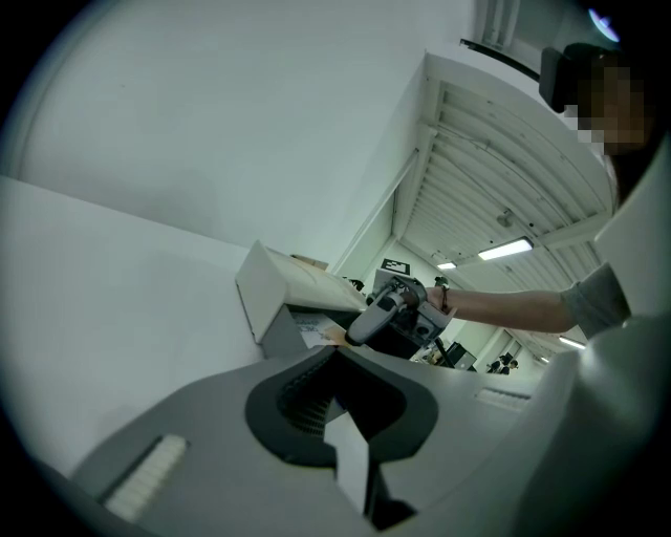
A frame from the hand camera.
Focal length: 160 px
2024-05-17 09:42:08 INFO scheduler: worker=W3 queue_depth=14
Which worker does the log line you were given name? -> The log line names worker W3.
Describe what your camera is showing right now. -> A wide-angle view of a white room shows a person reaching out with a grey and black device beside a pale box-like object, with ceiling lights behind.
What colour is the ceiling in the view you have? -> White
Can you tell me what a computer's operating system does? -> It manages the computer's hardware and lets other programs run on it.
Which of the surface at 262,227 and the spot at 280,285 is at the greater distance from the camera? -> The surface at 262,227.
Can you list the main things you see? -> A person's arm, a handheld device, a pale box-like object, walls, ceiling lights
